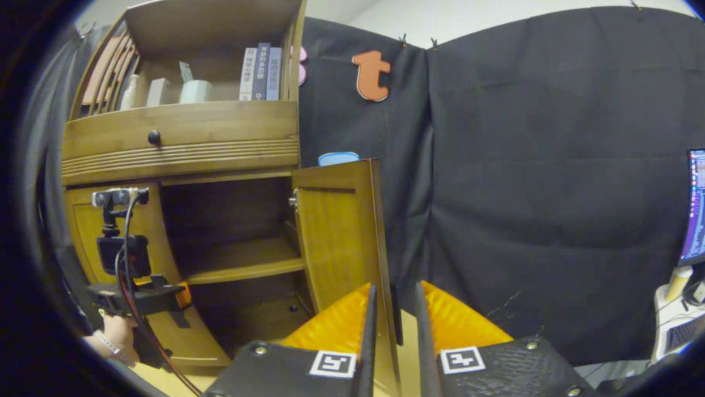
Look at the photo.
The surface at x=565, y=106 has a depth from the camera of fifty-nine centimetres.
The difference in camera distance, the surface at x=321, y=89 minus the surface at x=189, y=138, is seventy centimetres.
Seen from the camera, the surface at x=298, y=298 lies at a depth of eighty-five centimetres.
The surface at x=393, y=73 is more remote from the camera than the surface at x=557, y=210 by sixty-three centimetres.
